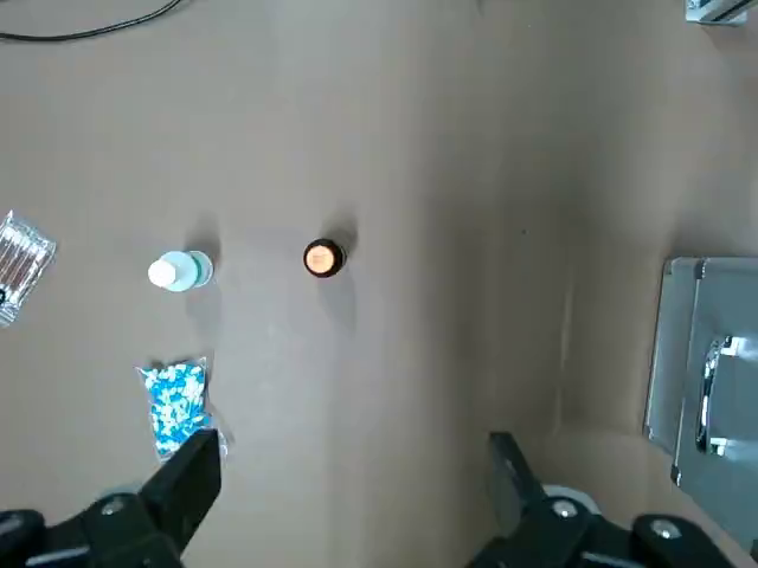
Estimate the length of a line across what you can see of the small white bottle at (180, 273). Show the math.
Real span: about 4.6 cm
Endpoints: (180, 251), (180, 291)
Apparent span = 291 - 251 = 40 px
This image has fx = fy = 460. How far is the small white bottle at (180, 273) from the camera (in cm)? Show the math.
Depth = focal length * real span / apparent span = 460 * 4.6 / 40 = 52.9 cm
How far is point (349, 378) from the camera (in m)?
0.61
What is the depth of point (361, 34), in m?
0.57
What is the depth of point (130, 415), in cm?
60.2
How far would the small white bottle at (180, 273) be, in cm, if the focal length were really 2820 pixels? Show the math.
Depth = focal length * real span / apparent span = 2820 * 4.6 / 40 = 324.3 cm
